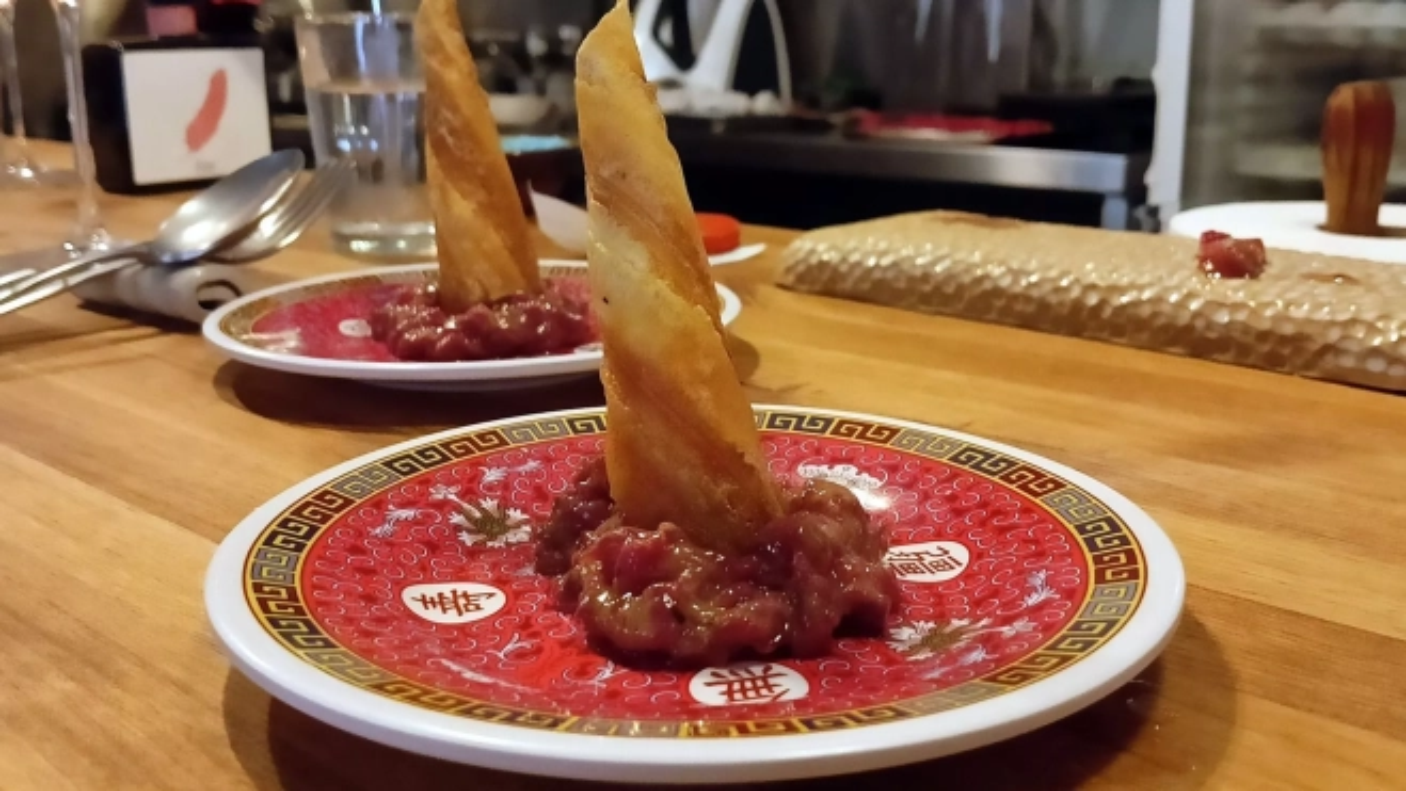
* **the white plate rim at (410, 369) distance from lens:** 67.0 cm
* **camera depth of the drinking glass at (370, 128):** 98.5 cm
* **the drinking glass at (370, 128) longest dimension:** 12.0 cm
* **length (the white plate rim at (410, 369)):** 17.9 cm
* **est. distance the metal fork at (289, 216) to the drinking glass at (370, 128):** 12.1 cm
